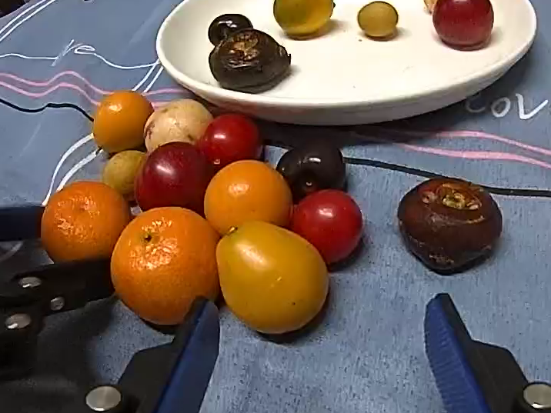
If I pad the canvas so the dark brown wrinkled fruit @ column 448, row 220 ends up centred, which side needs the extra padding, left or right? right
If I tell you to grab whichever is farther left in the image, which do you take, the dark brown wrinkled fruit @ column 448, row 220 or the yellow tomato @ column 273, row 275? the yellow tomato
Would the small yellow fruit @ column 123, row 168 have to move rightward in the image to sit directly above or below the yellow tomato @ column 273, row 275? yes
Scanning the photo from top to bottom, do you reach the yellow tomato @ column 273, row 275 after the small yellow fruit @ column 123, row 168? yes
